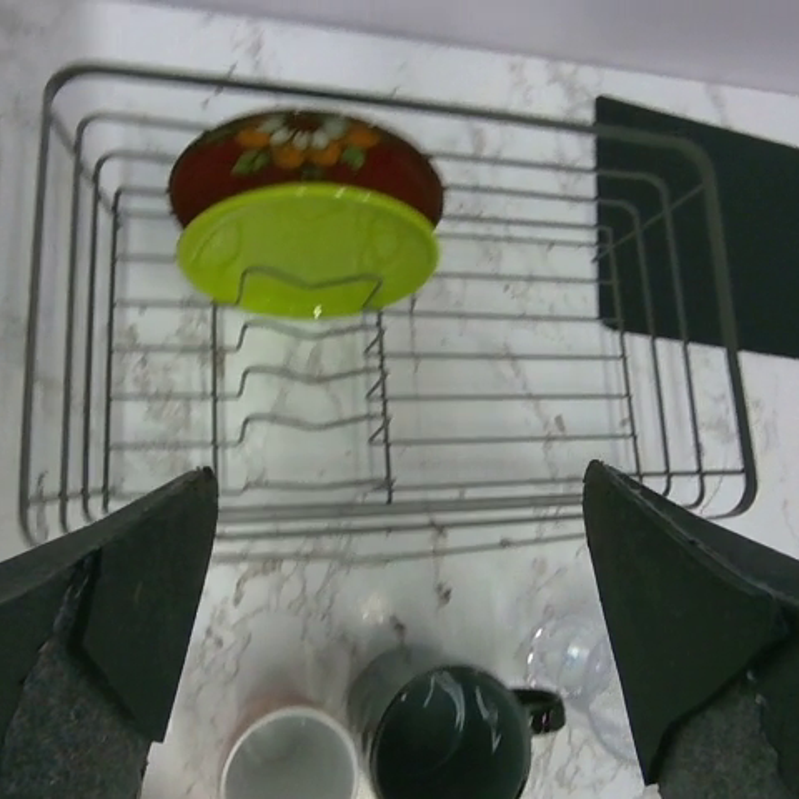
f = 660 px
Operator: The gripper needs to line up with the cup located at (441, 731); what side-to-side move does that take?
Robot: 1.0 inches right
Operator: Tell me the gap between the fingertips and the dark red flowered bowl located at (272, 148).
Robot: 10.3 inches
Operator: How far is the lime-green plate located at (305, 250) in front of your fingers, counting only the direction they point?
Robot: 8.5 inches
Operator: How far must the arm move sideways so the gripper is aligned with the lime-green plate?
Robot: 2.1 inches left
